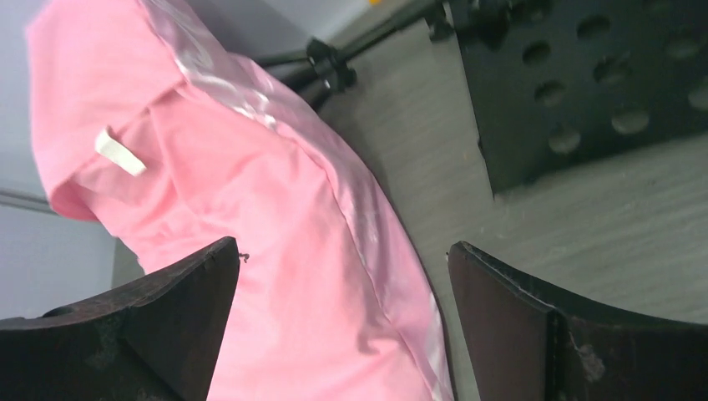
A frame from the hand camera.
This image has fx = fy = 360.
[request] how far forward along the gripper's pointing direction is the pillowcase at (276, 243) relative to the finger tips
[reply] 12.9 centimetres.
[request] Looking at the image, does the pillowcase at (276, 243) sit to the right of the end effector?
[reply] No.
